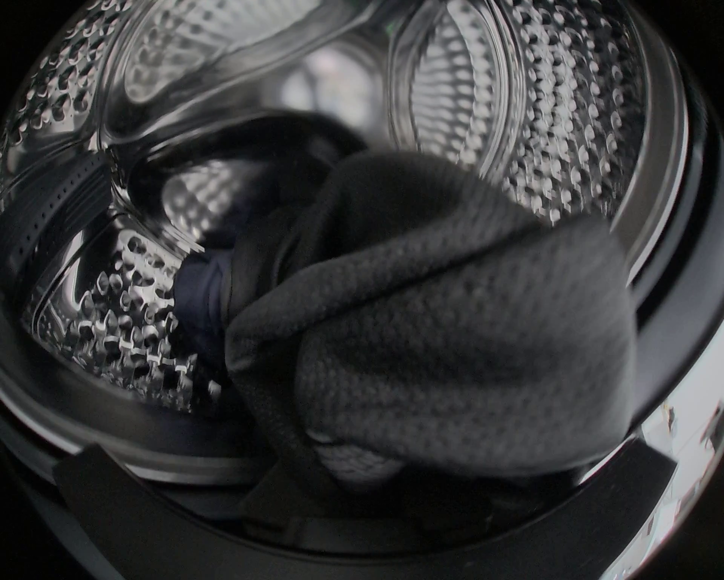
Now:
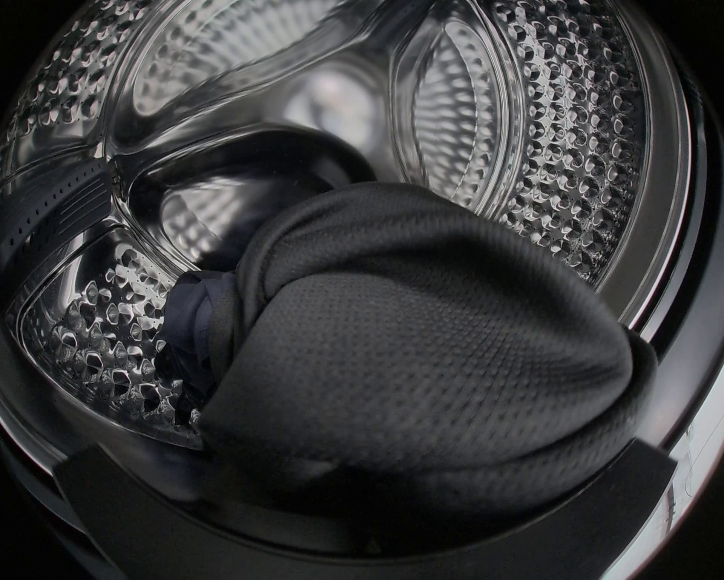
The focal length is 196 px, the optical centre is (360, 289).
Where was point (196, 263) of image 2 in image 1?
[198, 242]
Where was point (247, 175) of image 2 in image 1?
[244, 158]
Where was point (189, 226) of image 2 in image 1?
[189, 207]
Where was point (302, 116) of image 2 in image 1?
[300, 99]
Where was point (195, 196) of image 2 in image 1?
[194, 178]
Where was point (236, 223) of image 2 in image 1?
[235, 202]
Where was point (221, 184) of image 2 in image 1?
[220, 166]
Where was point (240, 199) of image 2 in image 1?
[239, 180]
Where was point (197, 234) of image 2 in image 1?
[198, 214]
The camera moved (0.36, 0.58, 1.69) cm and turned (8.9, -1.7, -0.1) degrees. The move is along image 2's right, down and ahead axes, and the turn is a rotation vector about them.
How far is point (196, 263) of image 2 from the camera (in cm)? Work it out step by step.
Match in image 1: (198, 242)
Lens distortion: too large to triangulate
Depth ≈ 19.2 cm
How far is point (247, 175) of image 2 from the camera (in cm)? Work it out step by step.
Match in image 1: (244, 158)
Lens distortion: too large to triangulate
Depth ≈ 14.9 cm
